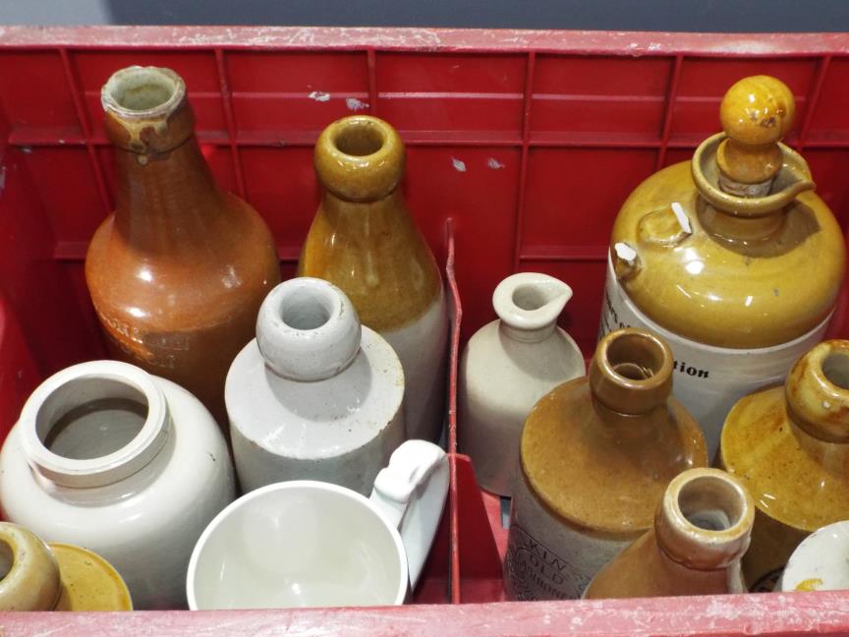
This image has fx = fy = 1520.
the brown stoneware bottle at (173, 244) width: 9 cm
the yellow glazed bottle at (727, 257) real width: 12 cm
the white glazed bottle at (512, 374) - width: 7 cm
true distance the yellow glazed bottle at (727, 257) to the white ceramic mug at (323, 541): 24 cm
